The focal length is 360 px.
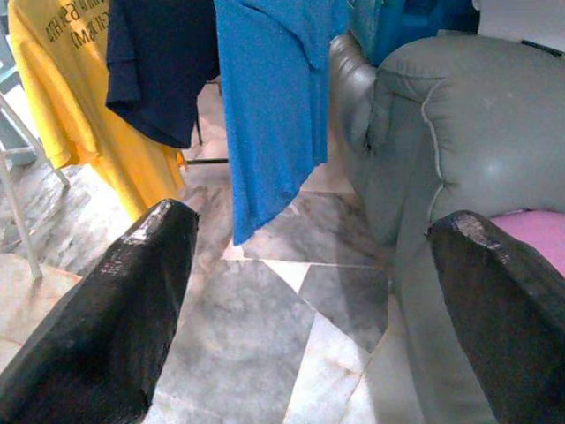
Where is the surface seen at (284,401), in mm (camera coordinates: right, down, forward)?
(7, 400, 745)

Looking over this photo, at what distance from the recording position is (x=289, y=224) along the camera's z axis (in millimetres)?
1087

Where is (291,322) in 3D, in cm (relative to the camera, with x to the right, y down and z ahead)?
(2.5, 27.4, 86.3)

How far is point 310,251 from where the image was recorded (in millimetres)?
1013

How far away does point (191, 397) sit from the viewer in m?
0.756

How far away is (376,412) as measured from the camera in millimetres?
724

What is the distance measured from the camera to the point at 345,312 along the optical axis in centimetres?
87.9

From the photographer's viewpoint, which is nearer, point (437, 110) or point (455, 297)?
point (455, 297)

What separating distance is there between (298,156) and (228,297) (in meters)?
0.396

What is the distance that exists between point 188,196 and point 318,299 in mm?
558

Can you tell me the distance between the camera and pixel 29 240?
960 mm

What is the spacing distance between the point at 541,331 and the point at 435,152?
0.488 metres

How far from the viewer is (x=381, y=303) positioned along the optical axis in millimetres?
890

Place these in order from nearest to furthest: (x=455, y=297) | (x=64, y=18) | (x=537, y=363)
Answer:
(x=537, y=363)
(x=455, y=297)
(x=64, y=18)

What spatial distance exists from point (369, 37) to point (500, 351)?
0.898 meters

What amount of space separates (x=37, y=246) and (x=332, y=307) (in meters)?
0.870

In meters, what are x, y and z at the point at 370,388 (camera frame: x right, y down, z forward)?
(0.188, 0.378, 0.755)

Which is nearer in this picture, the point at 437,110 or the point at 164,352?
the point at 164,352

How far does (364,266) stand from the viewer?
3.183ft

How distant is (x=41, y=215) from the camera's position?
1.146 m

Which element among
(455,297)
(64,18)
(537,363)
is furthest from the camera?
(64,18)

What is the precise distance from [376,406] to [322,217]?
53.4 cm
